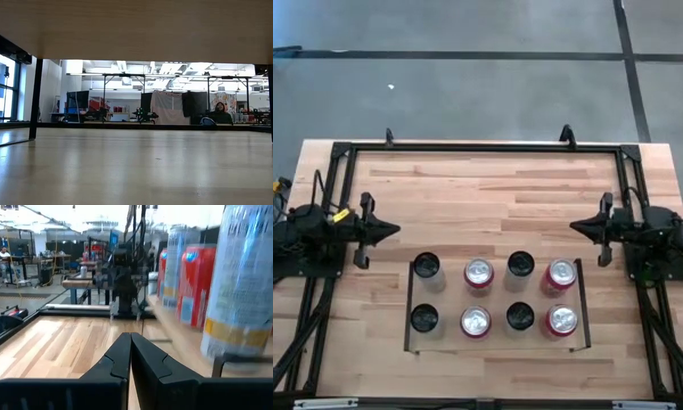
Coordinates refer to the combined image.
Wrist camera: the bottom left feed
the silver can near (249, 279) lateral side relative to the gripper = right
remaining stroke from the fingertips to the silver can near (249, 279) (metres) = 0.057
